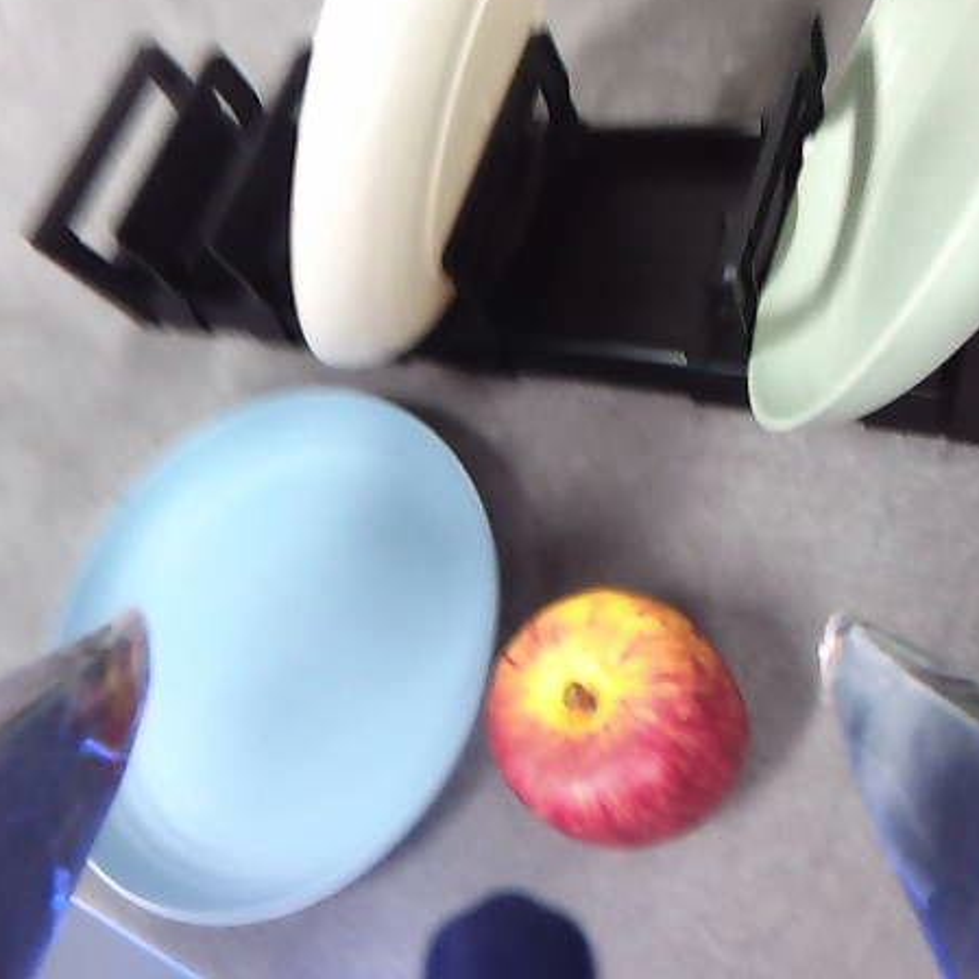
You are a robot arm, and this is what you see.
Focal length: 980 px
The camera depth at the blue plate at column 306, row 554 is 40.8cm.
Depth-wise, along the approach, the apple lies in front of the fingers by 11.0cm.
For a straight-on approach to the apple, shift the end effector 3.3cm to the right and 9.0cm down.
Relative to the jaws, the side-to-side position of the blue plate is 7.8cm to the left.
